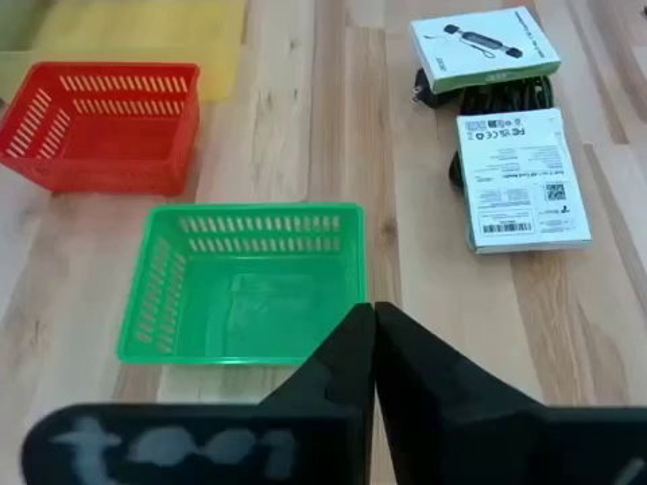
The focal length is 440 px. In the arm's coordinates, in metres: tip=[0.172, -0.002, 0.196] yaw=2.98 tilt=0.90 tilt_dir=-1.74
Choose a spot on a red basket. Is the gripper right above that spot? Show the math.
Red basket: at (96, 134)
Where the gripper would land: (355, 442)
Offset right in the image ~ -0.240 m
Offset up in the image ~ 0.269 m
Image right, in the arm's axes = (cos(yaw), sin(yaw)) = (cos(2.98), sin(2.98)) = (-0.987, 0.161)
Image up, in the arm's axes = (-sin(yaw), cos(yaw)) = (-0.161, -0.987)
Move = offset right * image right + offset up * image up = -0.240 * (-0.987, 0.161) + 0.269 * (-0.161, -0.987) = (0.194, -0.304) m
Goal = tip + move = (0.172, -0.002) + (0.194, -0.304) = (0.366, -0.306) m
Distance to move = sqrt(0.194**2 + (-0.304)**2) = 0.361 m
Lined up (within 0.02 m)? 0.361 >= 0.02, so no
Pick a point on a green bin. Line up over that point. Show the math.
Green bin: at (248, 278)
Where the gripper would land: (355, 442)
Offset right in the image ~ -0.080 m
Offset up in the image ~ 0.119 m
Image right, in the arm's axes = (cos(yaw), sin(yaw)) = (cos(2.98), sin(2.98)) = (-0.987, 0.161)
Image up, in the arm's axes = (-sin(yaw), cos(yaw)) = (-0.161, -0.987)
Move = offset right * image right + offset up * image up = -0.080 * (-0.987, 0.161) + 0.119 * (-0.161, -0.987) = (0.060, -0.130) m
Goal = tip + move = (0.172, -0.002) + (0.060, -0.130) = (0.232, -0.132) m
Distance to move = sqrt(0.060**2 + (-0.130)**2) = 0.143 m
Lined up already (within 0.02 m)? 0.143 >= 0.02, so no
